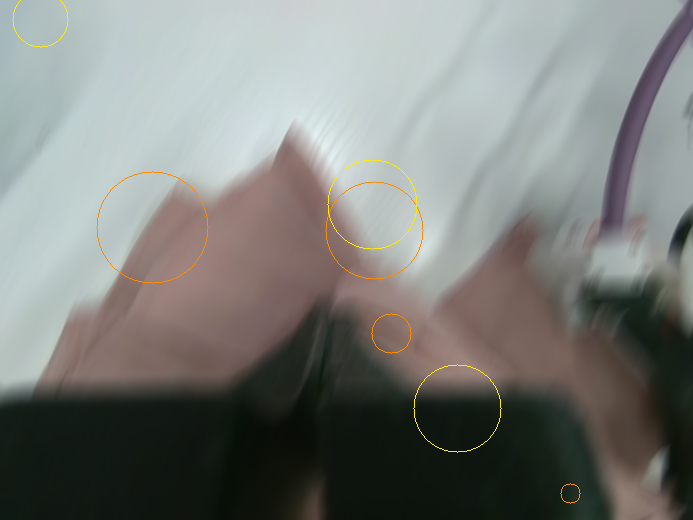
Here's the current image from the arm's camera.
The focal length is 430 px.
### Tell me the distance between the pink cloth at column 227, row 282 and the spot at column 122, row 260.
I'd say 5.5 centimeters.

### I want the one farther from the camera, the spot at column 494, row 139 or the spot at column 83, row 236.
The spot at column 494, row 139 is more distant.

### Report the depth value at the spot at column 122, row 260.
Roughly 19.5 centimeters from the viewpoint.

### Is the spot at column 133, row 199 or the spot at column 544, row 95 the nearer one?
The closer one is the spot at column 133, row 199.

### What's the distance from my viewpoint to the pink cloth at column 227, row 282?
Close to 18.2 centimeters.

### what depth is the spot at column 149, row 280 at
The camera is 17.4 centimeters from the spot at column 149, row 280.

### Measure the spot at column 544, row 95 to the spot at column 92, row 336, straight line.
27.9 centimeters or so.

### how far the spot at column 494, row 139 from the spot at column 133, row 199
roughly 19.9 centimeters

